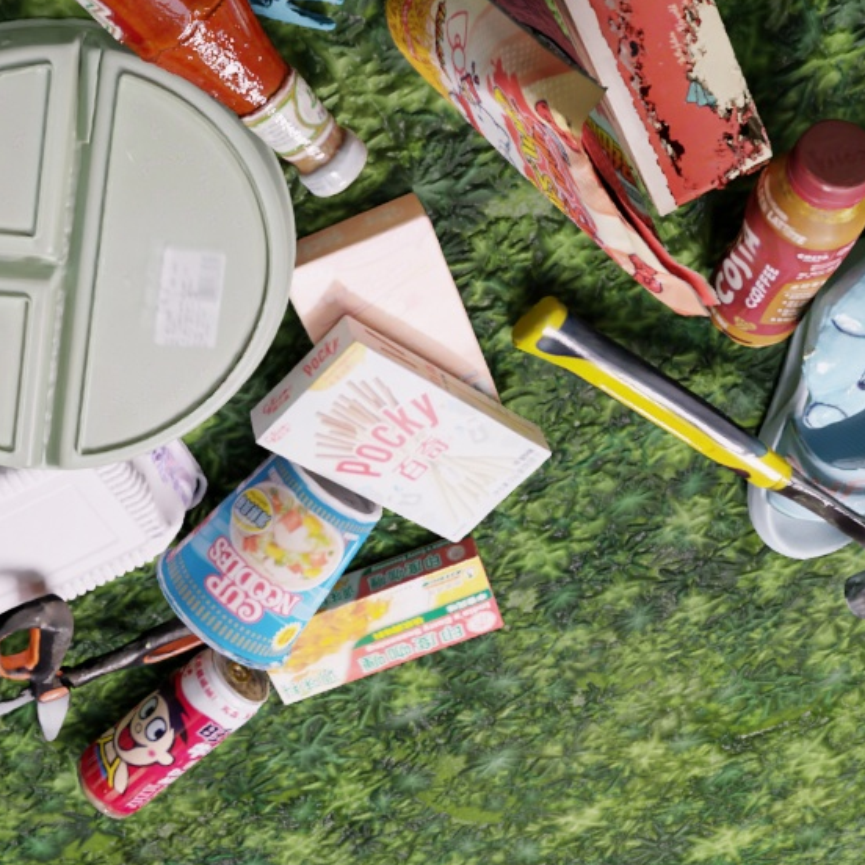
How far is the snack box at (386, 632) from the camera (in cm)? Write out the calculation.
Opposite edges: (269, 673), (493, 593)
Real span ≈ 15.5 cm
Span in the image = √((493 − 269)² + (673 − 593)²) = 238 px
Focal length ≈ 1440 px
Distance = focal length × real span ÷ span in the image = 1440 × 15.5 ÷ 238 = 93.8 cm
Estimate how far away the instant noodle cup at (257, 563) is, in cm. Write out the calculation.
Opposite edges: (316, 475), (203, 641)
Real span ≈ 11.7 cm
Span in the image = √((316 − 203)² + (641 − 475)²) = 201 px
Distance = focal length × real span ÷ span in the image = 1440 × 11.7 ÷ 201 = 83.8 cm
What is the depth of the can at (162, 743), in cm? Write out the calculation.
Opposite edges: (99, 811), (265, 672)
Real span ≈ 14.1 cm
Span in the image = √((265 − 99)² + (811 − 672)²) = 217 px
Distance = focal length × real span ÷ span in the image = 1440 × 14.1 ÷ 217 = 93.6 cm
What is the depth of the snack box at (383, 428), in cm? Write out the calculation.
Opposite edges: (290, 371), (506, 496)
Real span ≈ 14.0 cm
Span in the image = √((506 − 290)² + (496 − 371)²) = 250 px
Distance = focal length × real span ÷ span in the image = 1440 × 14.0 ÷ 250 = 80.6 cm
